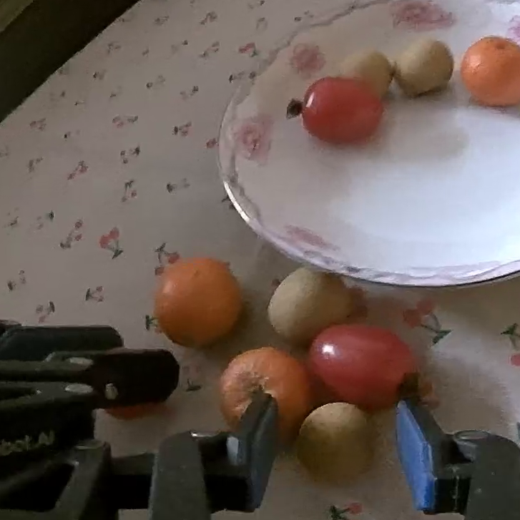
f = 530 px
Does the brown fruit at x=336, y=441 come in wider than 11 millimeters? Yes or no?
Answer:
yes
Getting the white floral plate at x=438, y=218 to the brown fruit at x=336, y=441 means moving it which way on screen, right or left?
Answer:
left
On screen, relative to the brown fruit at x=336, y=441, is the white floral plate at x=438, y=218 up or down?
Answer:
up
